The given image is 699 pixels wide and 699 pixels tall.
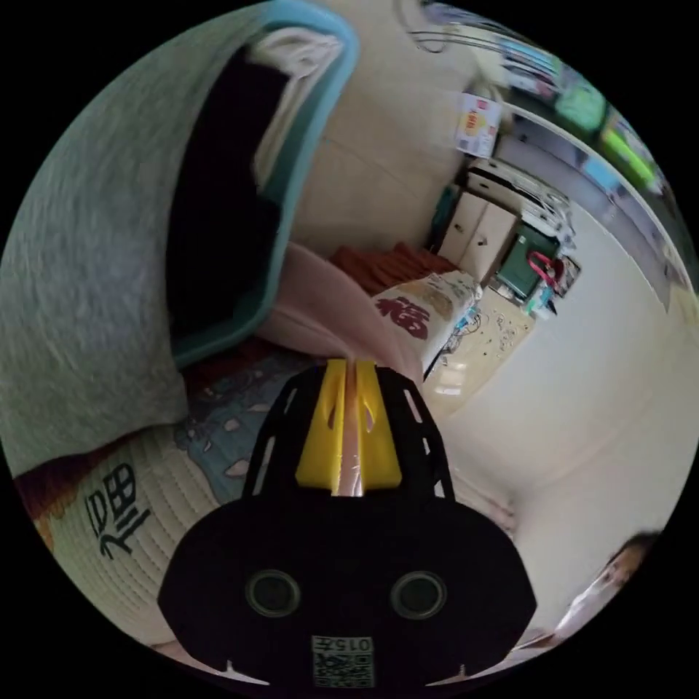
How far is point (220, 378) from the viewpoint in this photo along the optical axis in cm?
19.1

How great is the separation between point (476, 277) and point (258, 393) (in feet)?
4.993

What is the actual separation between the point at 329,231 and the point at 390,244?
49.9 cm

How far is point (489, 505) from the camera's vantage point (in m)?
2.132

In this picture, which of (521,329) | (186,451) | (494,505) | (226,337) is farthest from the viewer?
(494,505)

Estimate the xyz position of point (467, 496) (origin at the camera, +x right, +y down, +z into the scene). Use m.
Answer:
(1.641, 1.959, 2.210)

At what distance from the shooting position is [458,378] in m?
2.233

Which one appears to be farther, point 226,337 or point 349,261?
point 349,261

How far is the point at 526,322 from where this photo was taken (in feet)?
5.015

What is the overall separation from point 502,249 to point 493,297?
650 millimetres

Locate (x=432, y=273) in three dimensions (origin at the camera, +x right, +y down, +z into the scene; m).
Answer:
(0.341, -0.353, 0.785)

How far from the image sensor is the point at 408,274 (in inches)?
24.74

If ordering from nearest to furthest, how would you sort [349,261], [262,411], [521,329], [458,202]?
1. [262,411]
2. [349,261]
3. [458,202]
4. [521,329]

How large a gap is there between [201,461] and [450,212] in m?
1.699

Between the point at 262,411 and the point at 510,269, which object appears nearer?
the point at 262,411

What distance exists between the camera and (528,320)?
1.507m

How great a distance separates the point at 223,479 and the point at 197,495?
0.085 ft

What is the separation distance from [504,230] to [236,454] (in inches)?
64.25

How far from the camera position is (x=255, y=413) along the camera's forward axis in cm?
17.2

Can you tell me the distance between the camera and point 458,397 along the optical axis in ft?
7.745

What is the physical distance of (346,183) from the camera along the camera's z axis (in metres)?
0.554

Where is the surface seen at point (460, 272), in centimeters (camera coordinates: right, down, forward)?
(69.9, -54.0, 114.0)

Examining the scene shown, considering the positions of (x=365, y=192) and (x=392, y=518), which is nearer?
(x=392, y=518)
